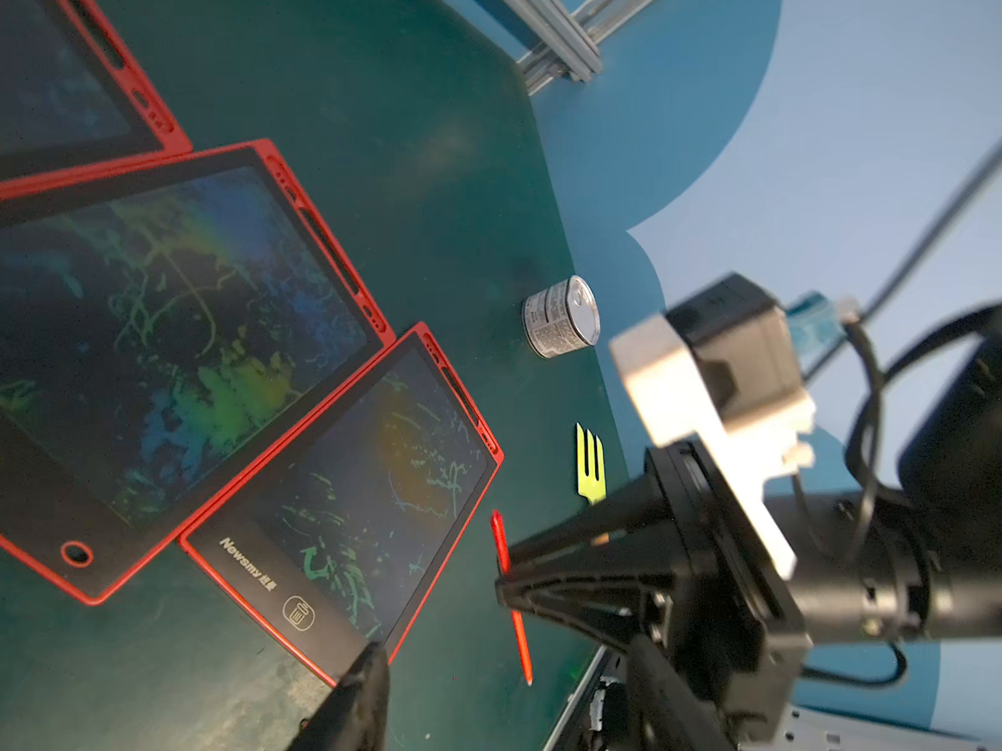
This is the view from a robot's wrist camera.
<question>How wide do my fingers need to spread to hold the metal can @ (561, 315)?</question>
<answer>About 3.5 in, judging by the image.</answer>
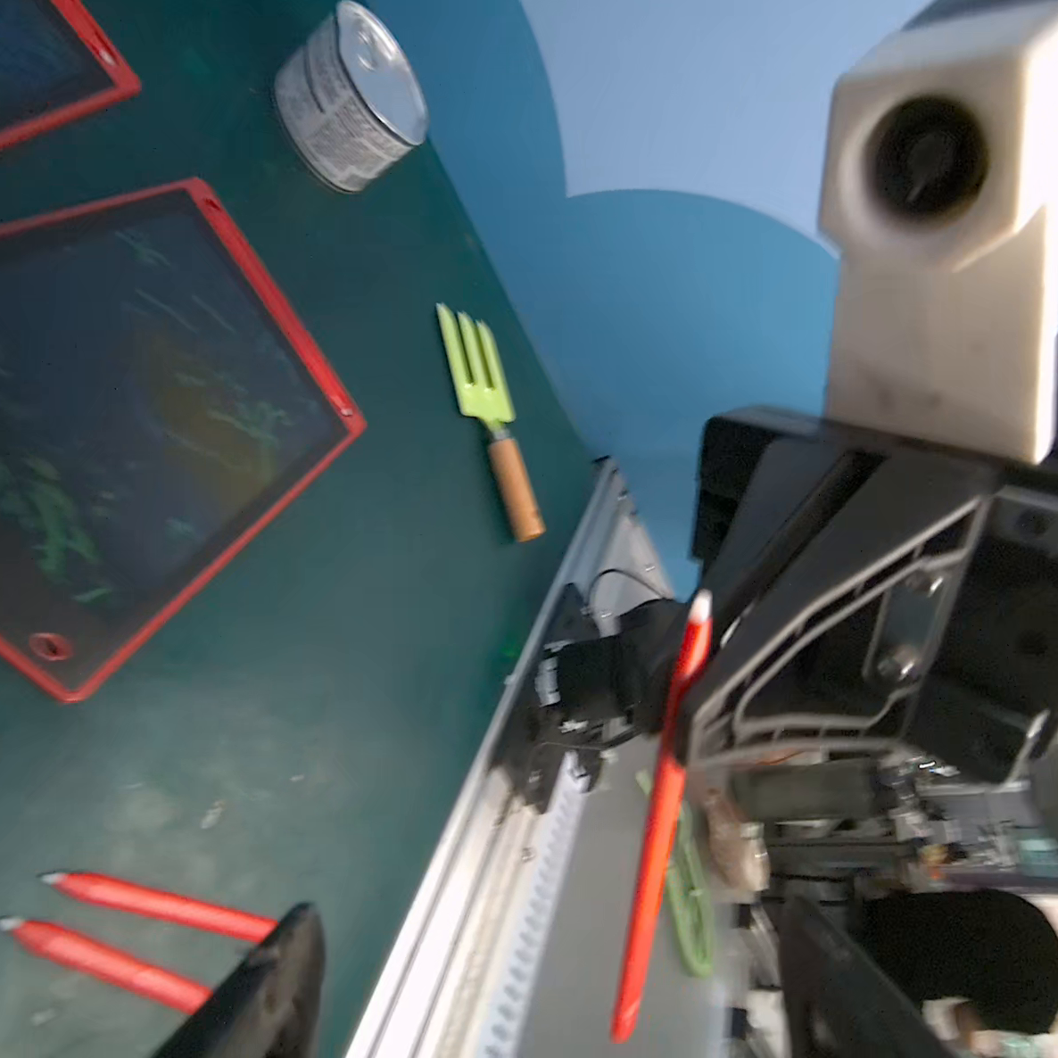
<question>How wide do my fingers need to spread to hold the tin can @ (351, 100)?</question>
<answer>About 3.5 in, judging by the image.</answer>
